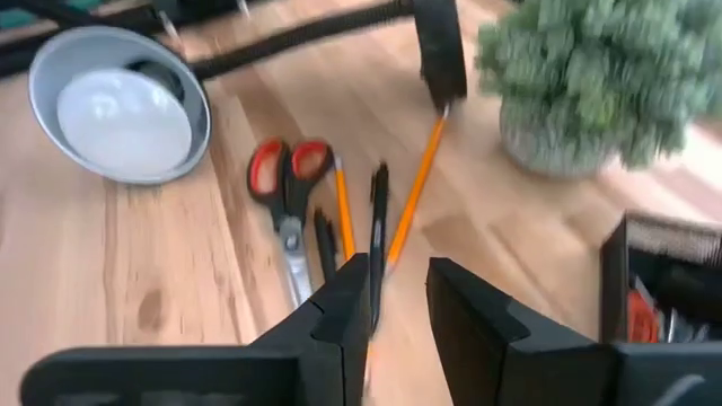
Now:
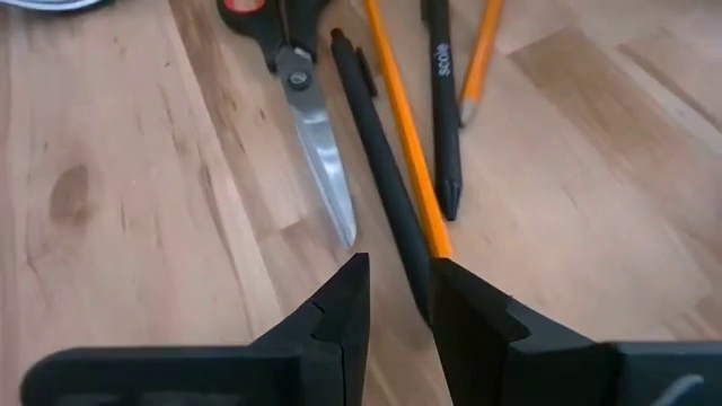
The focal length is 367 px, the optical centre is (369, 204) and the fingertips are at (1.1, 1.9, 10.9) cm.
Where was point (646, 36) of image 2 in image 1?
[504, 219]
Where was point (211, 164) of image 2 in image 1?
[236, 294]
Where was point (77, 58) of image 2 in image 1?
[158, 215]
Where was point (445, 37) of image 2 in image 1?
[381, 216]
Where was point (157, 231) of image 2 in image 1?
[201, 336]
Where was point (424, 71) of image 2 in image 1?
[367, 239]
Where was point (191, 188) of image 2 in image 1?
[222, 310]
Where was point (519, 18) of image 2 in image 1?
[430, 203]
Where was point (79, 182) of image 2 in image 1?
[156, 301]
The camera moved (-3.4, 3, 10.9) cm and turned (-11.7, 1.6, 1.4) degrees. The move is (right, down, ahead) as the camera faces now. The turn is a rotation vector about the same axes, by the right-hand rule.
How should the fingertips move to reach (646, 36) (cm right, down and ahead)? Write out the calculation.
In image 1: (504, 219)
Lens distortion: small
With the camera's turn undone = (504, 219) rotated by (11.7, -1.6, -1.4) degrees = (494, 141)
Disparity in x = 494 - 646 = -152 px
Pixels from centre = 494 - 369 = 125 px
Depth = (focal length * move right - pixels from centre * move ahead) / disparity = (367 * (-3.4) - 125 * 10.9) / (-152) = (-1247.8 - 1362.5) / (-152) = -2610.3 / (-152) = 17.2 cm
Right of the camera ~ 13.2 cm
Down from the camera ~ -8.0 cm
From the fingertips = (right, down, depth) - fingertips = (13.2, -8.0, 17.2) - (1.1, 1.9, 10.9) = (12.1, -9.9, 6.3) cm
Would closing now pinch that exact spot? no
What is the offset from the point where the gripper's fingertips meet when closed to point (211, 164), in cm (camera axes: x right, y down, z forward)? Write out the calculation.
In image 1: (236, 294)
Lens distortion: small
With the camera's turn undone = (236, 294) rotated by (11.7, -1.6, -1.4) degrees = (230, 221)
Disparity in y = 221 - 164 = 57 px
Pixels from centre = 221 - 204 = 17 px
Depth = (focal length * move down - pixels from centre * move ahead) / disparity = (367 * 3 - 17 * 10.9) / 57 = (1101 - 185.3) / 57 = 915.7 / 57 = 16.1 cm
Right of the camera = (x - centre x) * depth / focal length = (211 - 369) * 16.1 / 367 = -6.9 cm
Down from the camera = (y - centre y) * depth / focal length = (164 - 204) * 16.1 / 367 = -1.8 cm
From the fingertips = (right, down, depth) - fingertips = (-6.9, -1.8, 16.1) - (1.1, 1.9, 10.9) = (-8.0, -3.7, 5.2) cm
Would closing now pinch that exact spot? no
